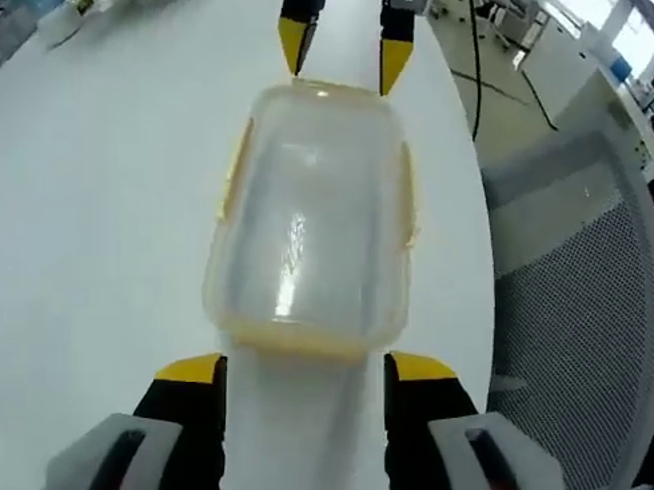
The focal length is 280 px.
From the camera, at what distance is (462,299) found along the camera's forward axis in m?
0.231

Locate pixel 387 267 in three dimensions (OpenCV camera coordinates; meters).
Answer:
(0.050, 0.019, 0.231)

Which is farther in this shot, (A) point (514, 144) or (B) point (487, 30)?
(B) point (487, 30)

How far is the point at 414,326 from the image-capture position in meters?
0.218

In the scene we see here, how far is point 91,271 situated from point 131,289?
51 millimetres

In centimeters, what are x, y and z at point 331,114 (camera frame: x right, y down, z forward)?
(0.6, -13.7, 27.5)

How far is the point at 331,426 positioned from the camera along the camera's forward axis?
183 millimetres

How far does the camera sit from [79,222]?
19.8 centimetres

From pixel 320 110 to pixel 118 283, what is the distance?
0.854 feet

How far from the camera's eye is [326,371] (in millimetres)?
197

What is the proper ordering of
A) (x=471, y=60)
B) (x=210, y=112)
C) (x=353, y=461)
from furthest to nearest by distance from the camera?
(x=471, y=60)
(x=210, y=112)
(x=353, y=461)

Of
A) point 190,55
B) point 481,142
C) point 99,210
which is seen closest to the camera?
point 99,210

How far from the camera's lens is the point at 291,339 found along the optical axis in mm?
201

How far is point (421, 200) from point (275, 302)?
16.0 centimetres

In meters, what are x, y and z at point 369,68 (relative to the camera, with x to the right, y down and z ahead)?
(0.057, -0.226, 0.313)

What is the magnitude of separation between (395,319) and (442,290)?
5.1 centimetres

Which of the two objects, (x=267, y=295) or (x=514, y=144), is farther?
(x=514, y=144)

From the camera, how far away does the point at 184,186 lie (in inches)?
8.95

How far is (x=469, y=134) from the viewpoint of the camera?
0.301 m

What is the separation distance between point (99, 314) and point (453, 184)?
14.14 inches

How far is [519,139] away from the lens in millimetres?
1472

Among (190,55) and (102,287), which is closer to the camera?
(102,287)

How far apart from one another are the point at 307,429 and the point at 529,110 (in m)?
2.517
